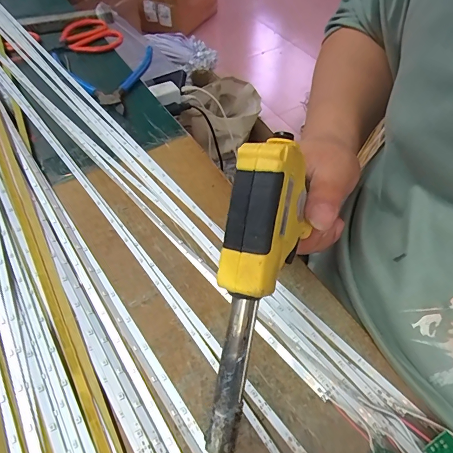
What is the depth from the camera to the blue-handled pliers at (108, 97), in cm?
45.0
